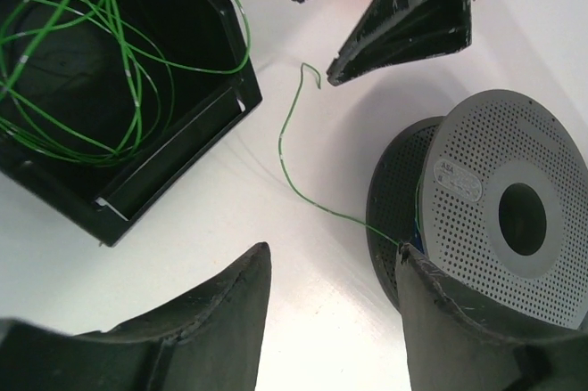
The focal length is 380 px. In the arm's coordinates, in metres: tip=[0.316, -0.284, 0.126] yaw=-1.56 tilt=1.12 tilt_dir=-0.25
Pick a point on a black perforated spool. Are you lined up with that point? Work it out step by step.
Black perforated spool: at (397, 174)
Where the gripper would land, going straight down: (252, 260)
Offset right in the picture ≈ 0.118 m
Offset up in the picture ≈ 0.071 m
Picture right, in the arm's axes = (cos(yaw), sin(yaw)) = (cos(-1.56), sin(-1.56)) = (0.011, -1.000)
Picture up, in the arm's axes = (-sin(yaw), cos(yaw)) = (1.000, 0.011)
Move = offset right · picture right + offset up · picture up = 0.118 · (0.011, -1.000) + 0.071 · (1.000, 0.011) = (0.072, -0.117) m
New position = tip + move = (0.316, -0.284) + (0.072, -0.117) = (0.388, -0.401) m
Distance to move = √(0.072² + (-0.117)²) = 0.137 m
Lined up (within 0.02 m)? 0.137 ≥ 0.02, so no
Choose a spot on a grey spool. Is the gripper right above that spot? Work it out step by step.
Grey spool: at (507, 204)
Where the gripper would land, going straight down: (252, 260)
Offset right in the picture ≈ 0.184 m
Offset up in the picture ≈ 0.043 m
Picture right, in the arm's axes = (cos(yaw), sin(yaw)) = (cos(-1.56), sin(-1.56)) = (0.011, -1.000)
Picture up, in the arm's axes = (-sin(yaw), cos(yaw)) = (1.000, 0.011)
Move = offset right · picture right + offset up · picture up = 0.184 · (0.011, -1.000) + 0.043 · (1.000, 0.011) = (0.045, -0.184) m
New position = tip + move = (0.316, -0.284) + (0.045, -0.184) = (0.361, -0.468) m
Distance to move = √(0.045² + (-0.184)²) = 0.189 m
Lined up (within 0.02 m)? 0.189 ≥ 0.02, so no
